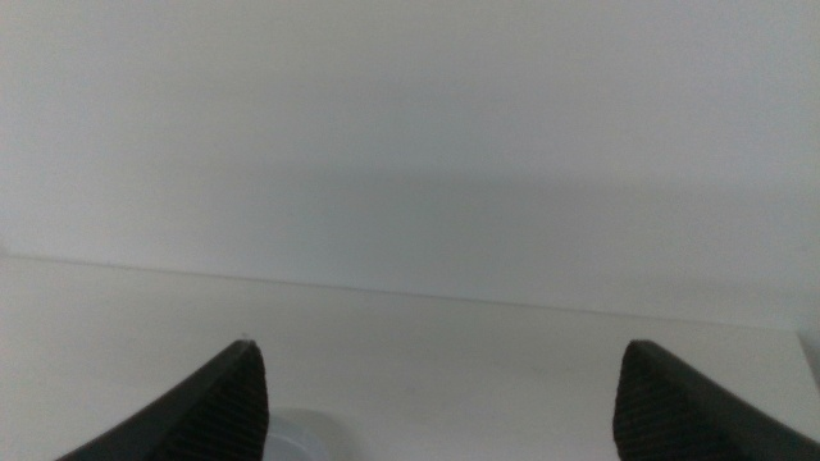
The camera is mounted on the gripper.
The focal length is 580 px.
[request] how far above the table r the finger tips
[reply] 38.8 centimetres
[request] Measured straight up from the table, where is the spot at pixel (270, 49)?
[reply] 28.4 centimetres
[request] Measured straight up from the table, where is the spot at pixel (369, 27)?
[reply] 30.9 centimetres
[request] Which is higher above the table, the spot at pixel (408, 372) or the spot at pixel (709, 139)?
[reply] the spot at pixel (709, 139)
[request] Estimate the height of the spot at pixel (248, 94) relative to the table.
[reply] 23.6 centimetres
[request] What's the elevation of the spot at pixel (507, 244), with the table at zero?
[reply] 8.1 centimetres
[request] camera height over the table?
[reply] 48.5 centimetres
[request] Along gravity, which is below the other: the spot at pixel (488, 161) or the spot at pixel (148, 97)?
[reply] the spot at pixel (488, 161)
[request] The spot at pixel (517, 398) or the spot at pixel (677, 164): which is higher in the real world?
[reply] the spot at pixel (677, 164)
